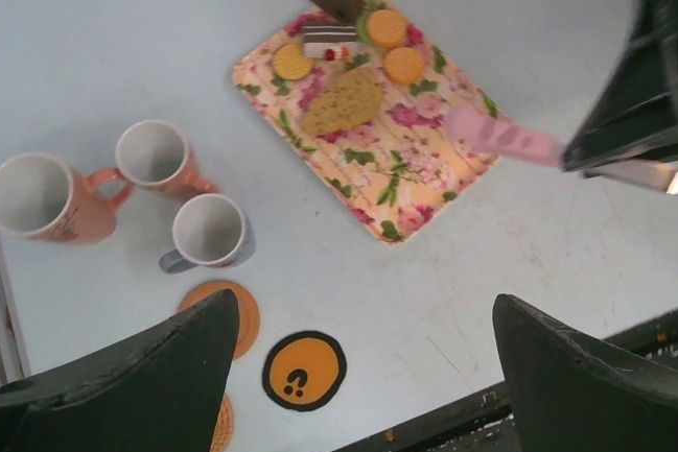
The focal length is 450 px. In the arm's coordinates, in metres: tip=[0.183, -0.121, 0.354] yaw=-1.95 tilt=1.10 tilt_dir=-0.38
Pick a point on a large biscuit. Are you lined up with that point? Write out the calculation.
Large biscuit: pixel (343, 100)
Where the gripper would land if it went straight down: (364, 337)
Error right in the image ~ -0.025 m
Error up in the image ~ 0.266 m
Image right, in the arm's axes = (cos(yaw), sin(yaw)) = (cos(-1.95), sin(-1.95)) = (-0.370, -0.929)
Image up, in the arm's axes = (-sin(yaw), cos(yaw)) = (0.929, -0.370)
Move = error right * image right + error up * image up = -0.025 * (-0.370, -0.929) + 0.266 * (0.929, -0.370) = (0.256, -0.075) m
Goal = tip + move = (0.183, -0.121) + (0.256, -0.075) = (0.439, -0.196) m
Length of the move = sqrt(0.256**2 + (-0.075)**2) = 0.267 m
Lined up (within 0.02 m)? 0.267 >= 0.02, so no
